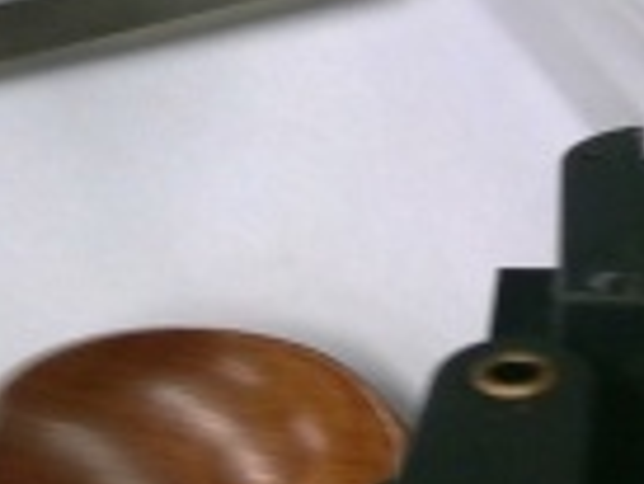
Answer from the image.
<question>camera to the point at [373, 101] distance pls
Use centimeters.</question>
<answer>approx. 20.0 cm</answer>
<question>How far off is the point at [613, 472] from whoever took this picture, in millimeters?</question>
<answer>approx. 71 mm</answer>
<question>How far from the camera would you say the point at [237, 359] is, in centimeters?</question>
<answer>approx. 16.6 cm</answer>
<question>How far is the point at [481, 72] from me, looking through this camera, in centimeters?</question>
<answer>approx. 19.5 cm</answer>
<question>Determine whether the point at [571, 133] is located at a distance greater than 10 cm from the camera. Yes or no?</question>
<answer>yes</answer>
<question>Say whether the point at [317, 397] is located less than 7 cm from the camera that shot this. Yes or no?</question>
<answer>no</answer>
